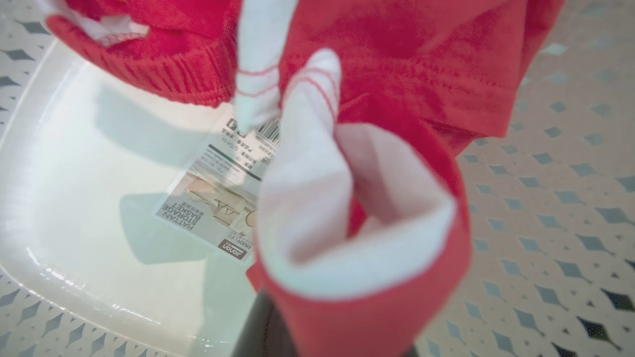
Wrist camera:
From the camera, how far is point [550, 319] in inches?
=> around 3.7 inches
From the camera, how far is the paper label at [218, 198] in inches?
=> around 5.7 inches
From the camera, how far is point [100, 321] in inches?
=> around 5.1 inches
From the camera, how far is point [206, 324] in inches?
=> around 6.5 inches
From the camera, how far is point [82, 104] in inches?
=> around 4.3 inches
From the camera, how far is point [231, 136] in inches?
=> around 5.3 inches
which one is more distant point [49, 216] or point [190, 323]
=> point [190, 323]
